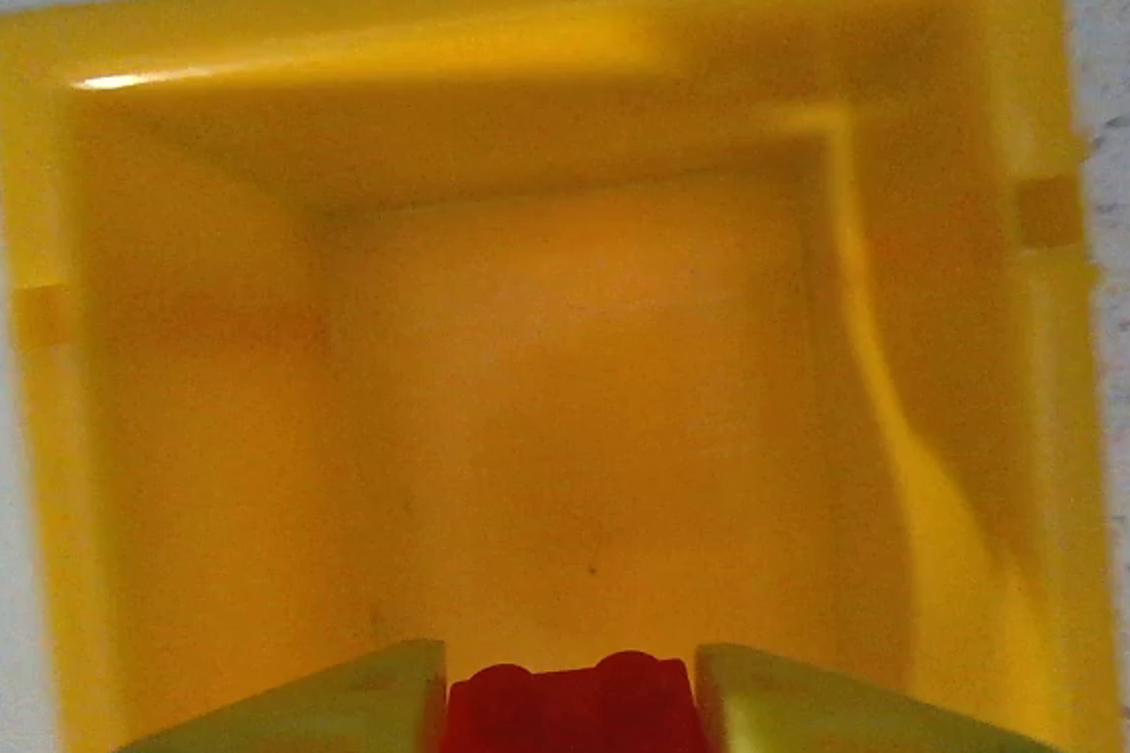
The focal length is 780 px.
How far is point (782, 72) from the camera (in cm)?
10.2
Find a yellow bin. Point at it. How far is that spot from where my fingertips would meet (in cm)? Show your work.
Where the fingertips would meet: pixel (575, 682), depth ≈ 9.3 cm
Yellow bin: pixel (558, 308), depth ≈ 15.9 cm
Ahead = object depth - fingertip depth = 15.9 - 9.3 = 6.6 cm
Right of the fingertips ≈ -0.3 cm
Down from the fingertips ≈ -5.2 cm
Straight-line distance = √(ahead² + right² + down²) = √(6.6² + (-0.3)² + (-5.2)²) = 8.4 cm
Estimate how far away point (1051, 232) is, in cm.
8.2
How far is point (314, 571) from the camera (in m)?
0.14
